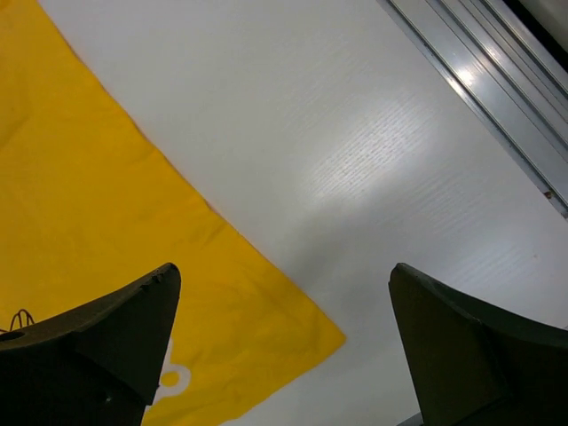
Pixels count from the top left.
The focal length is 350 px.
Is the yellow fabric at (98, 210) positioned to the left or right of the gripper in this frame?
Left.
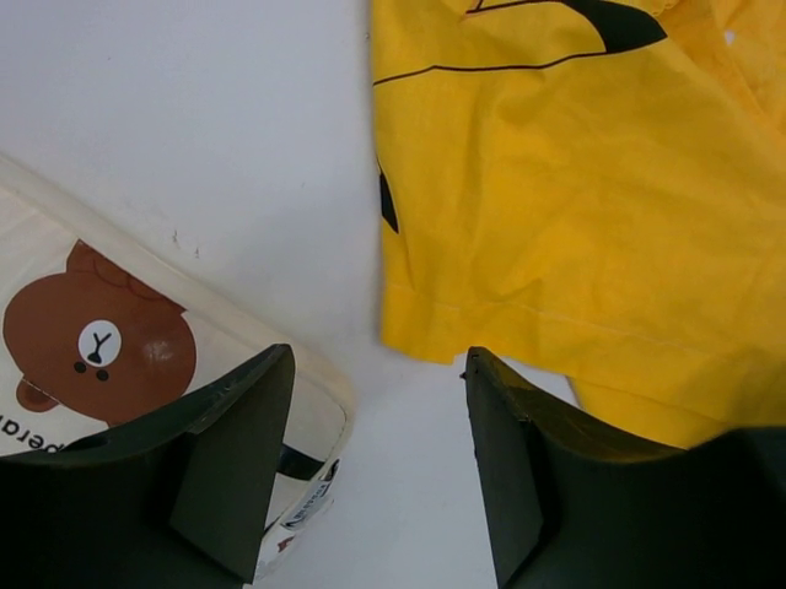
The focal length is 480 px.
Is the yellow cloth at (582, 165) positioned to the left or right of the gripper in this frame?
Right.
